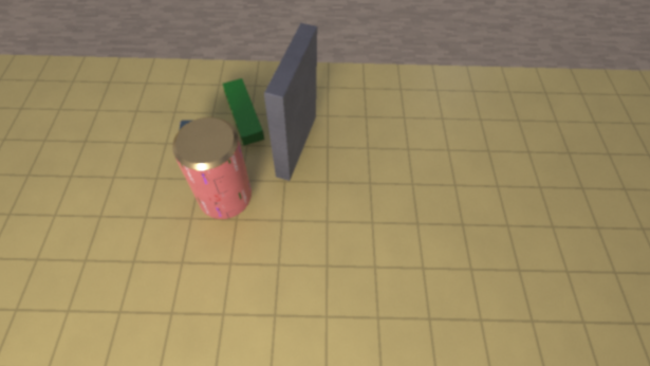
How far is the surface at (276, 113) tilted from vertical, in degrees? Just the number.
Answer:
0
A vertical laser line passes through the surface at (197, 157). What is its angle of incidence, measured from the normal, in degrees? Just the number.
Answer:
0
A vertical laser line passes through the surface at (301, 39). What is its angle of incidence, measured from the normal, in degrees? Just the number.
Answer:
0
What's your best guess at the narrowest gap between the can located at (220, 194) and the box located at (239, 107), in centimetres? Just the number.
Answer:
4.6
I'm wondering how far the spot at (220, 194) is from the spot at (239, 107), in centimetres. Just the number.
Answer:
16.7
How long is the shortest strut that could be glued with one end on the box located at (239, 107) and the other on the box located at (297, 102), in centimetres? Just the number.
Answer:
3.6
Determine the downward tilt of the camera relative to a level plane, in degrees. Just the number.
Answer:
60
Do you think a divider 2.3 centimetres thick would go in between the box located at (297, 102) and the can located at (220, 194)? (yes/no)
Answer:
yes
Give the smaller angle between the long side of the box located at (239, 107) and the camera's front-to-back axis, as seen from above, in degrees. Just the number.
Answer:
25
